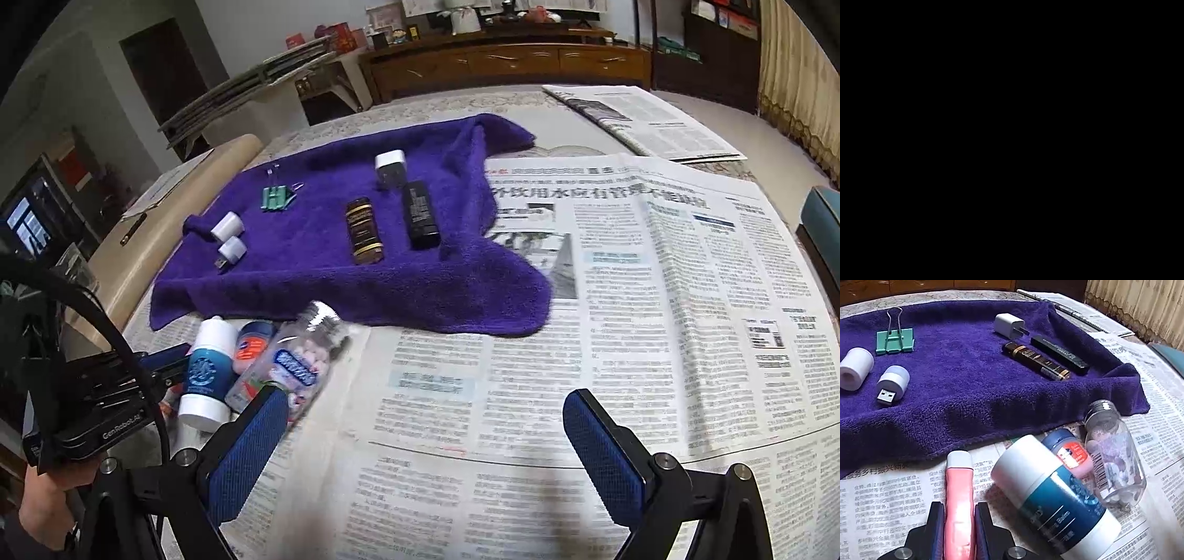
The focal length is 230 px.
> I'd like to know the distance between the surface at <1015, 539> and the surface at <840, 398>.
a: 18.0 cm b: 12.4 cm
a
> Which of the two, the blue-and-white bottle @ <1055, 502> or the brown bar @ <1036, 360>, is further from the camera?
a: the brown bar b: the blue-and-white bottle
a
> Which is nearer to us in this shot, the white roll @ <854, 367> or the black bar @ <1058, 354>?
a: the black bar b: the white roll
b
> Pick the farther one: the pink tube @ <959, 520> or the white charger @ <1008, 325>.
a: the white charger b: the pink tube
a
